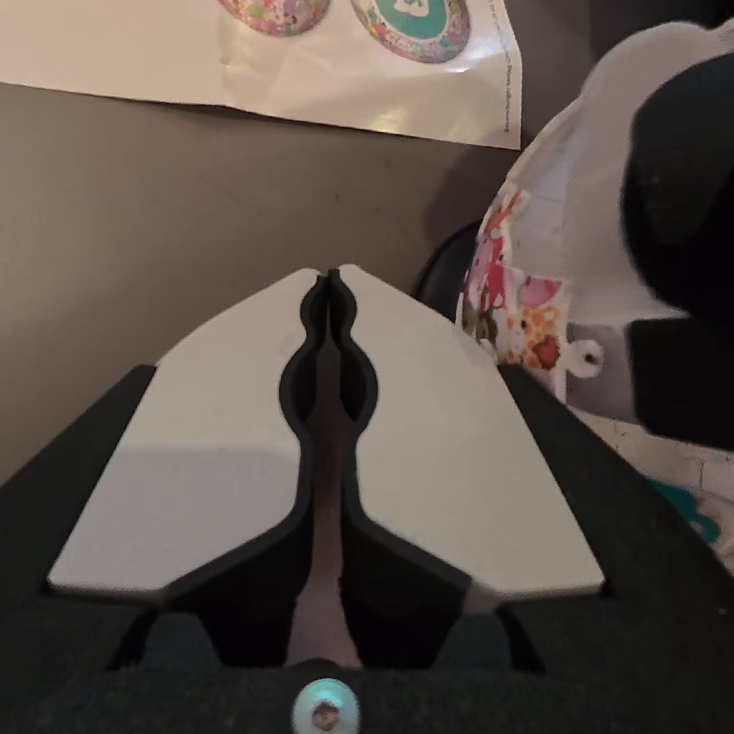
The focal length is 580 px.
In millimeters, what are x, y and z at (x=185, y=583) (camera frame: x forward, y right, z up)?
(65, -20, -23)

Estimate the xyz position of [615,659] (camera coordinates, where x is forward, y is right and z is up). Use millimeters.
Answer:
(61, 24, -28)

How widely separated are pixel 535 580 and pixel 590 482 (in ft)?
0.058

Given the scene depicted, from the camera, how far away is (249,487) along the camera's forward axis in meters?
0.075

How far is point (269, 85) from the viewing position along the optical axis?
147 millimetres

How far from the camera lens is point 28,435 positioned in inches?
4.61

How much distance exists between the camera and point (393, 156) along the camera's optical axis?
6.57 inches

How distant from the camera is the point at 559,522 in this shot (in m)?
0.073

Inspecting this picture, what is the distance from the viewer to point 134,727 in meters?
0.050

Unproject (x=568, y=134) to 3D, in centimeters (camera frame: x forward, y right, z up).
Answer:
(11.0, 3.8, 4.5)

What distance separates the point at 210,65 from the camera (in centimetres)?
13.8

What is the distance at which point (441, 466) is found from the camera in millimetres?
79

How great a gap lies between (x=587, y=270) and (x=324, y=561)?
97 millimetres

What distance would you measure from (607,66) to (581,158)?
0.014m

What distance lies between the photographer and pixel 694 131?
0.061 m
